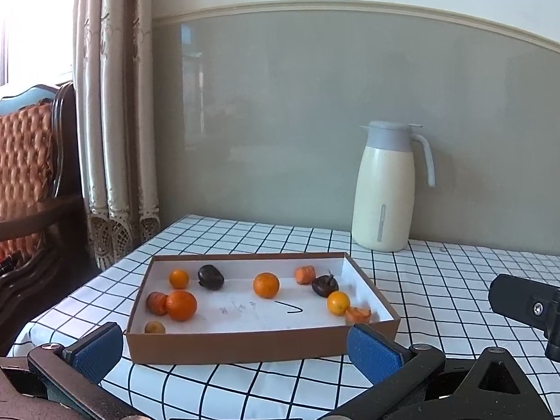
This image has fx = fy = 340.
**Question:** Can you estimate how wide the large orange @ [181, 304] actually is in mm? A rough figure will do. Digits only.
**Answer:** 42

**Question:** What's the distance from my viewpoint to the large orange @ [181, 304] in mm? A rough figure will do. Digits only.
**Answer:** 451

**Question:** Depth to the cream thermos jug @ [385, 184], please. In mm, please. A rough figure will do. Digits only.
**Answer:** 639

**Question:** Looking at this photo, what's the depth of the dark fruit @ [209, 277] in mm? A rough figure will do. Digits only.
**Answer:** 532

